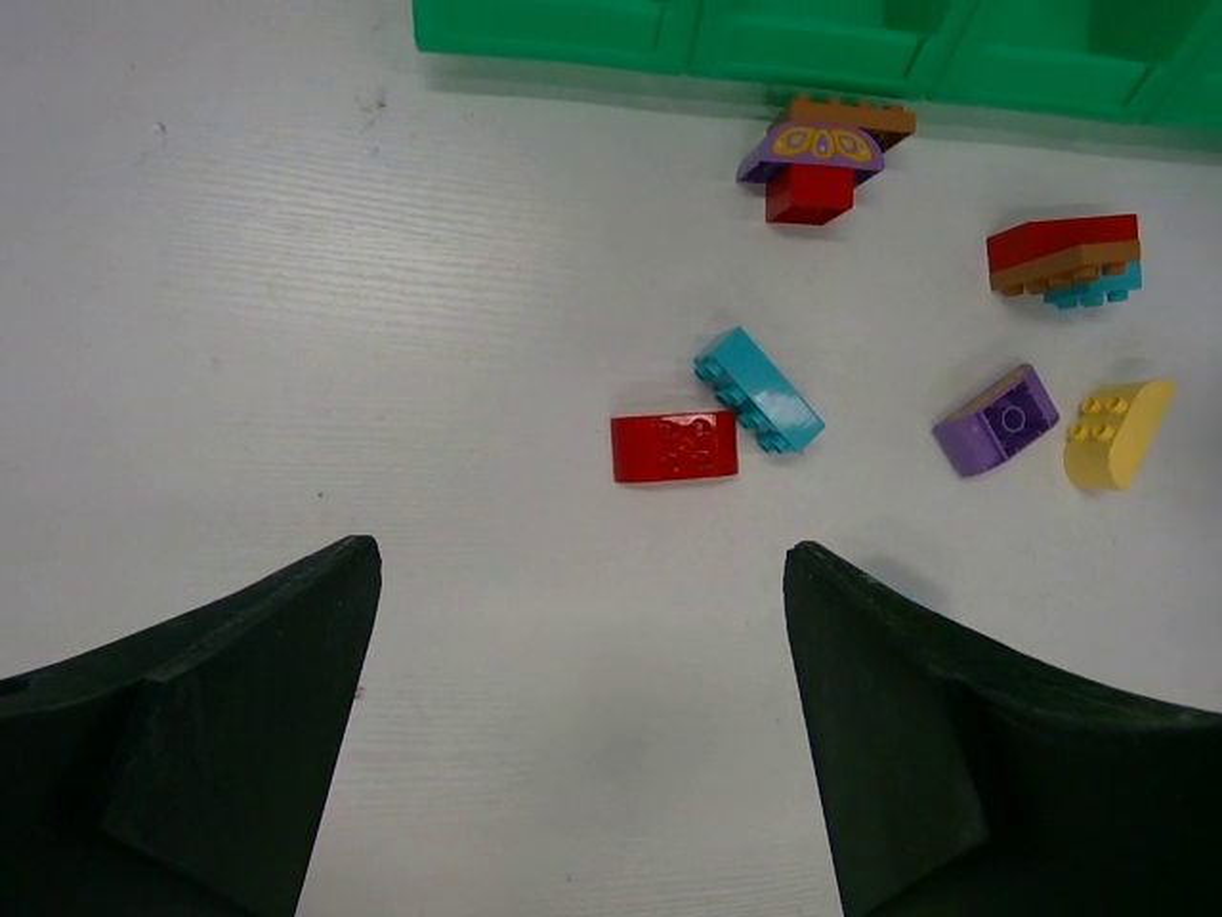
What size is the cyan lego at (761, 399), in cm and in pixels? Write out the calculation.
Actual size ≈ 6.4 cm
Edge pixels: (713, 344), (803, 447)
Size in the image = √((803 - 713)² + (447 - 344)²) = 137 px
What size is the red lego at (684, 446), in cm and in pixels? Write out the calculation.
Actual size ≈ 5.8 cm
Edge pixels: (614, 451), (736, 444)
Size in the image = √((736 - 614)² + (451 - 444)²) = 122 px
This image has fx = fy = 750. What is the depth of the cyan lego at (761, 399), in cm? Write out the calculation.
Depth = focal length × actual size / size in the image = 750 × 6.4 / 137 = 35.0 cm
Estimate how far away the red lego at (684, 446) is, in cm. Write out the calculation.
Depth = focal length × actual size / size in the image = 750 × 5.8 / 122 = 35.7 cm
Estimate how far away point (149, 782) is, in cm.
7.6
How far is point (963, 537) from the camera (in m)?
0.398
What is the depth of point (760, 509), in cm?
37.9
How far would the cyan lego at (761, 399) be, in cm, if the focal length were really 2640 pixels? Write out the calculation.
Depth = focal length × actual size / size in the image = 2640 × 6.4 / 137 = 123.3 cm
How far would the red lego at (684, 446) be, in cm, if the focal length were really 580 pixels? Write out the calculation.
Depth = focal length × actual size / size in the image = 580 × 5.8 / 122 = 27.6 cm
